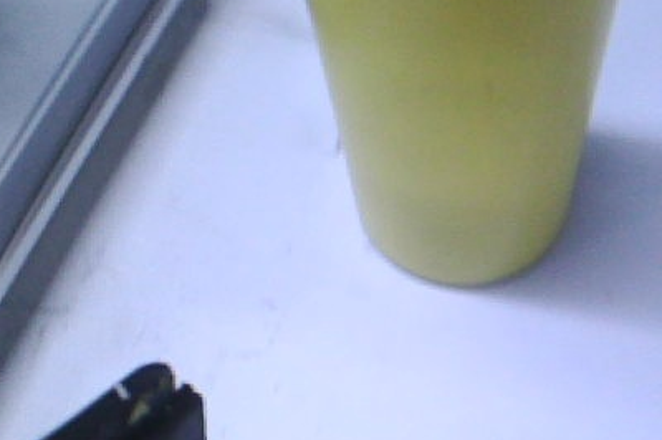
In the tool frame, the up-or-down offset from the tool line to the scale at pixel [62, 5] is 37 mm up.
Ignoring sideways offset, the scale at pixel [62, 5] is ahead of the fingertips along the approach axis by 148 mm.
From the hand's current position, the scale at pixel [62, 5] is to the left.
